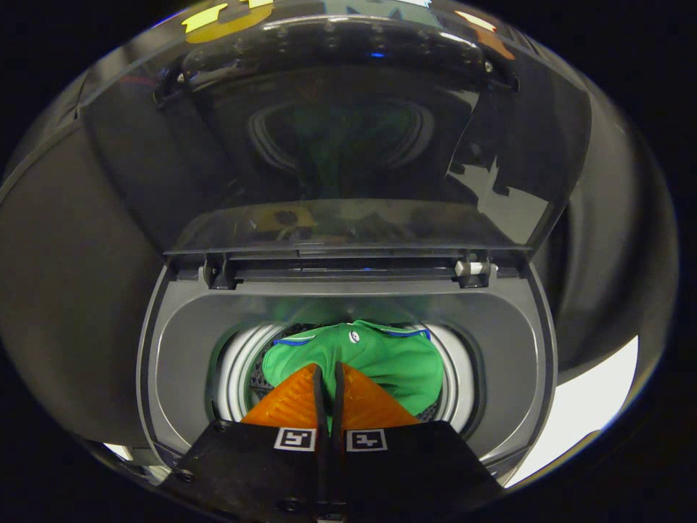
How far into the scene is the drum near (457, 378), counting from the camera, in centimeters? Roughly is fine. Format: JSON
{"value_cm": 19}
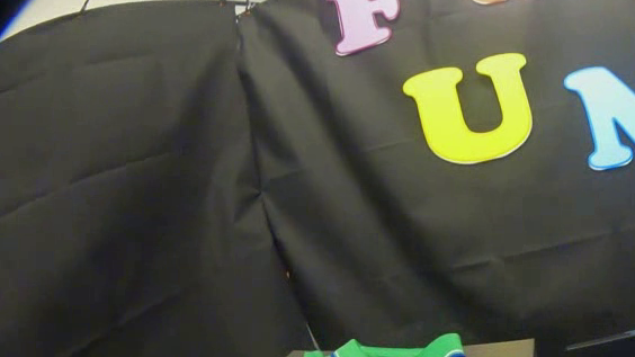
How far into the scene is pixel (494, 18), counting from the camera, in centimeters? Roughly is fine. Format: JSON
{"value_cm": 85}
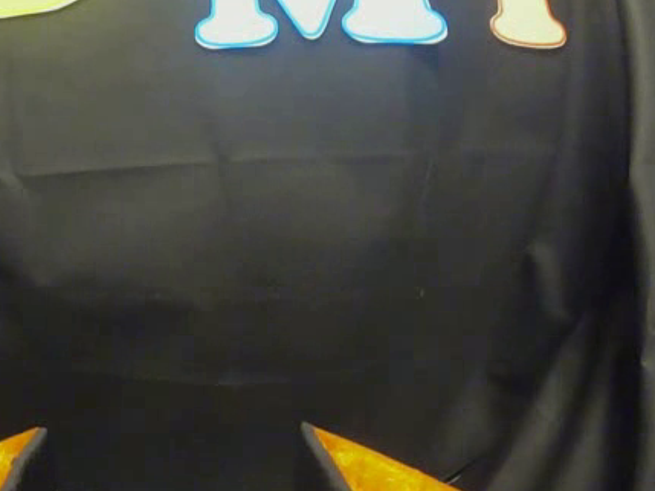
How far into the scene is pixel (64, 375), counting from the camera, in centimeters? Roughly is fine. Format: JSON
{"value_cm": 73}
